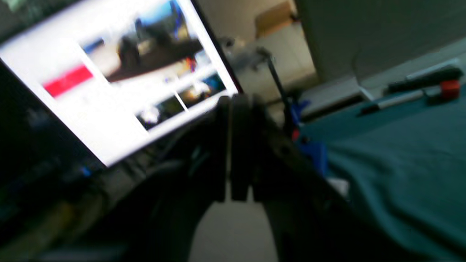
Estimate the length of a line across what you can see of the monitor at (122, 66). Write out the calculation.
Real size ~ 40.3 cm
Endpoints: (49, 108), (203, 22)
Size in the image = sqrt((203 - 49)**2 + (108 - 22)**2) = 176 px
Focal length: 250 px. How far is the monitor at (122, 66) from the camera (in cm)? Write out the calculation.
Depth = focal length * real size / size in the image = 250 * 40.3 / 176 = 57.2 cm
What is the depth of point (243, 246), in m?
0.542
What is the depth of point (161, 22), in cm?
52.4
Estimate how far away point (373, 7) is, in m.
0.627
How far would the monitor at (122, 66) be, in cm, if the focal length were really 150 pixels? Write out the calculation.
Depth = focal length * real size / size in the image = 150 * 40.3 / 176 = 34.3 cm
